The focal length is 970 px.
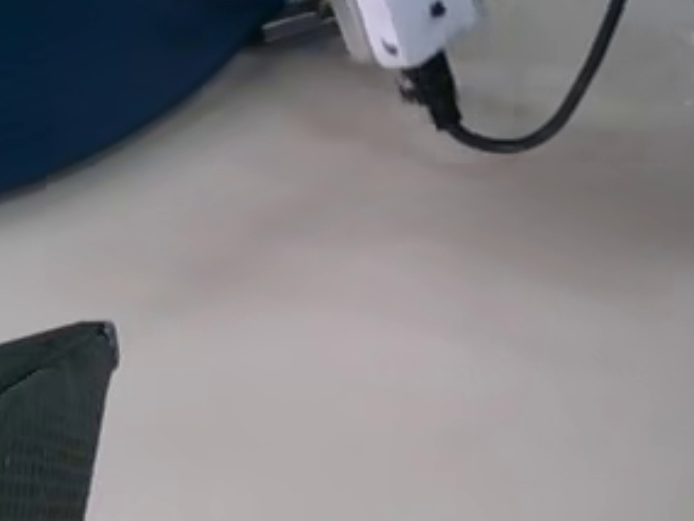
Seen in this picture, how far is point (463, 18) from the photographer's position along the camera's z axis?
0.35m

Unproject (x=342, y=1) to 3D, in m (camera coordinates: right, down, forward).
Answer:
(-0.002, -0.094, 0.350)

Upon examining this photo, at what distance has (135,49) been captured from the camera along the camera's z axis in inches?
15.84

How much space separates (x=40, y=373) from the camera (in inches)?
3.29

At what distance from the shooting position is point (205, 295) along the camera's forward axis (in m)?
0.34

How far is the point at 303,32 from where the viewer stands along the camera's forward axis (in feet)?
1.41

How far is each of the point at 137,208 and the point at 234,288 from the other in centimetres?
5.4

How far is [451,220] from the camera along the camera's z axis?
1.235ft

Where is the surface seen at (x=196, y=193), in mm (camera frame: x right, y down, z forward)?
(-59, -26, 376)

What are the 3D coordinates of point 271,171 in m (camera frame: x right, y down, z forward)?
(-0.030, -0.036, 0.387)

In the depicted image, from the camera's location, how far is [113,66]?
396 millimetres

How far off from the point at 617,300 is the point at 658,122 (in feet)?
0.35

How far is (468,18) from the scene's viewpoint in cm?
34.7

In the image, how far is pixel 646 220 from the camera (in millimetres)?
386
